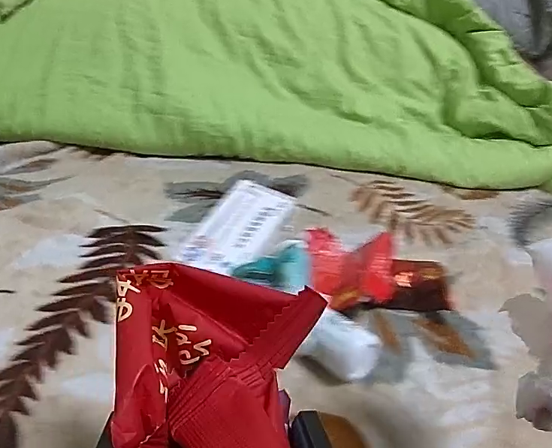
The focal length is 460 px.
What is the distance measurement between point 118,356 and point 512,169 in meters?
0.649

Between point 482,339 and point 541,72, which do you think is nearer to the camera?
point 482,339

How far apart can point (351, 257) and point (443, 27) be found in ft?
1.932

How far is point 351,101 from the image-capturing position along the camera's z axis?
23.69 inches

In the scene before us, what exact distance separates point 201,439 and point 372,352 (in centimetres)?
17.7

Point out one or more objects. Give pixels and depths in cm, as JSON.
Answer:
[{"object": "crumpled red wrapper", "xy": [211, 398], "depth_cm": 9.7}]

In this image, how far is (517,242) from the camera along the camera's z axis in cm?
48.2

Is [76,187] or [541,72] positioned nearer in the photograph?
[76,187]

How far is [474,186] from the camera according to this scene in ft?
1.946

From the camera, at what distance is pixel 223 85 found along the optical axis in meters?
0.550

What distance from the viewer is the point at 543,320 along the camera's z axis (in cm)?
15.2

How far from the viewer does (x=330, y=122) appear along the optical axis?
22.63 inches

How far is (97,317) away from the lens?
0.268 metres

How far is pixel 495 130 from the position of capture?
0.654 meters

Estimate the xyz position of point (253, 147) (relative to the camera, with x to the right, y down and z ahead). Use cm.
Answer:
(-2.5, -8.9, 53.0)

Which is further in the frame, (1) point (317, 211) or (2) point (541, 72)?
(2) point (541, 72)

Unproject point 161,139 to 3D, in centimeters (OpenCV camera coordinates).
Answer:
(-12.8, -9.9, 51.1)

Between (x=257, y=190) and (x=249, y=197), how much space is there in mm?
13
